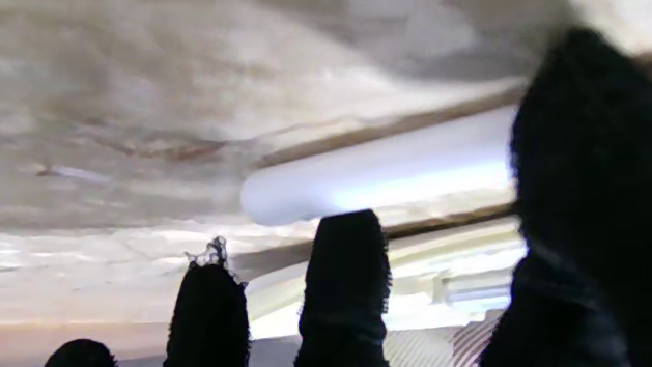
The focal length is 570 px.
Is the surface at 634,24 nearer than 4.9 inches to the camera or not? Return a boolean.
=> True
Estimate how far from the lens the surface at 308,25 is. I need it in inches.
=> 2.8 inches
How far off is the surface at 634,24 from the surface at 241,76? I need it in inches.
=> 2.0 inches
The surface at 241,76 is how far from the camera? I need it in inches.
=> 3.2 inches
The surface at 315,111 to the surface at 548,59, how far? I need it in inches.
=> 1.4 inches
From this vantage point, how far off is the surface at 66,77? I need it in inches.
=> 3.0 inches
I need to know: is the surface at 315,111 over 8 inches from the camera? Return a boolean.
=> False
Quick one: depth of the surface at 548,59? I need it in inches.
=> 3.3 inches
